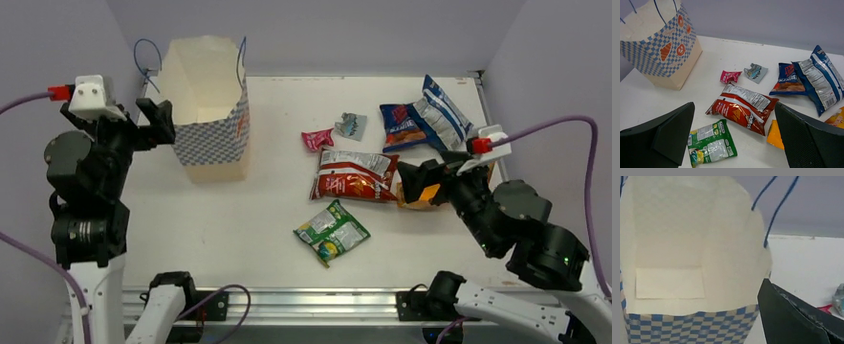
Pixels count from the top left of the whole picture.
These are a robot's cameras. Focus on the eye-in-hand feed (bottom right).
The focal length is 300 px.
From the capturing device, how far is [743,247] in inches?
18.30

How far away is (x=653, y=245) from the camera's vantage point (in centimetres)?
61.9

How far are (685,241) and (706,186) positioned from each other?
0.150 metres

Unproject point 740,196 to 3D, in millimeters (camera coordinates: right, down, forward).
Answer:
(12, -99, 465)

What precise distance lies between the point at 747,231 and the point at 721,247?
0.122 metres

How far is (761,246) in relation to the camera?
0.403m

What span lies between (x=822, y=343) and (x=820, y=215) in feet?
2.639

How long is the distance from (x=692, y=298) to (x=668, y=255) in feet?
0.361

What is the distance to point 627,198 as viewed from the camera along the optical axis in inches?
18.13

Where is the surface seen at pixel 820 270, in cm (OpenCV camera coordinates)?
(21.6, 2.6, 77.6)

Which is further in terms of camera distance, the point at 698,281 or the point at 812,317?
the point at 698,281

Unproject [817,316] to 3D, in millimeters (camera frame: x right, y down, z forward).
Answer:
(29, 19, 107)

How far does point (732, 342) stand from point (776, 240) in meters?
0.461

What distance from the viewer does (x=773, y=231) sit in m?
0.846

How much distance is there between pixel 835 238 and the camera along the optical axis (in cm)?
86.6

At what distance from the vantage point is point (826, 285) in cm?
74.8

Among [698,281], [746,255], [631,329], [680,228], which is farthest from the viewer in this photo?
[698,281]

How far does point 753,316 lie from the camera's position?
34.9 centimetres

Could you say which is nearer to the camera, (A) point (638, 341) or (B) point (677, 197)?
(A) point (638, 341)

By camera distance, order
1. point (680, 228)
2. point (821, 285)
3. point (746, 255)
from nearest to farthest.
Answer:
point (746, 255)
point (680, 228)
point (821, 285)

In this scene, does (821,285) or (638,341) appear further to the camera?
(821,285)

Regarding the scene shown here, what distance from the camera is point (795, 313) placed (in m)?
0.111
